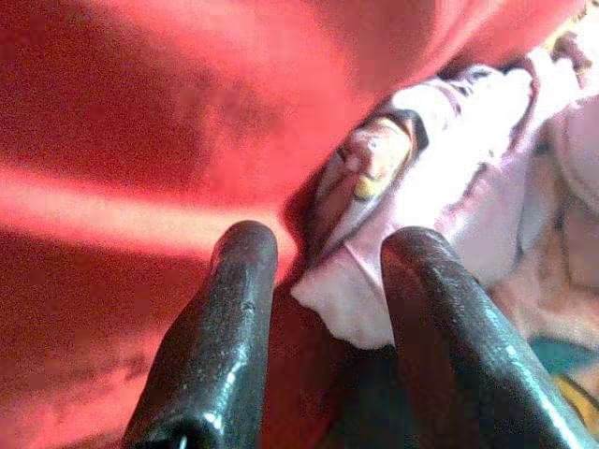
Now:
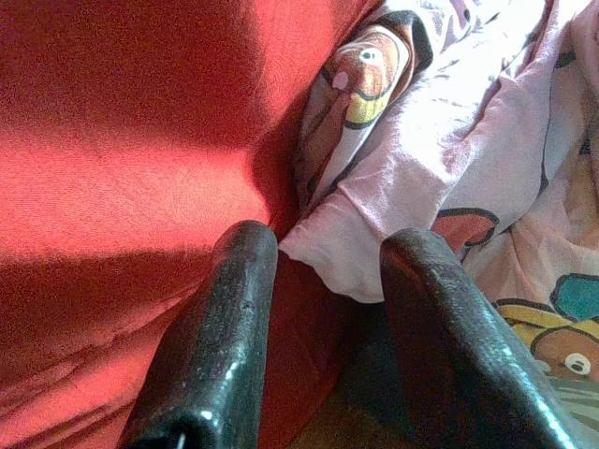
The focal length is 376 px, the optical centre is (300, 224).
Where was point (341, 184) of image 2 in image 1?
[347, 244]
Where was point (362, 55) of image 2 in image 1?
[370, 144]
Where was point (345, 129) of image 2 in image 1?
[353, 200]
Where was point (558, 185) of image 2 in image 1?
[532, 255]
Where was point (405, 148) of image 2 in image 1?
[401, 217]
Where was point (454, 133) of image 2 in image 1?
[444, 207]
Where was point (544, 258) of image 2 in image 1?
[517, 319]
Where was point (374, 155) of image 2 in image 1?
[376, 222]
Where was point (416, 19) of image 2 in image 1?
[415, 115]
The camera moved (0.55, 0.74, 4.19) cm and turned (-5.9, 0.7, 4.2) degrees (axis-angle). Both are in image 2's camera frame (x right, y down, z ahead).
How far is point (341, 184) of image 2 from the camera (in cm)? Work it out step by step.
In image 1: (347, 244)
Lens distortion: small
Without the rotation = (347, 244) rotated by (5.9, -0.7, -4.2) degrees = (342, 202)
Disparity in y = 202 − 184 = 18 px
Pixels from centre = 202 − 224 = -22 px
Depth = (focal length × move down − pixels from centre × move ahead) ÷ disparity = (376 × 0.74 − (-22) × 4.19) ÷ 18 = (278.24 − (-92.18)) ÷ 18 = 370.42 ÷ 18 = 20.6 cm
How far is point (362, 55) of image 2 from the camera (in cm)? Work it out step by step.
In image 1: (370, 144)
Lens distortion: small
Without the rotation = (370, 144) rotated by (5.9, -0.7, -4.2) degrees = (360, 98)
Disparity in y = 98 − 55 = 43 px
Pixels from centre = 98 − 224 = -126 px
Depth = (focal length × move down − pixels from centre × move ahead) ÷ disparity = (376 × 0.74 − (-126) × 4.19) ÷ 43 = (278.24 − (-527.94)) ÷ 43 = 806.18 ÷ 43 = 18.7 cm
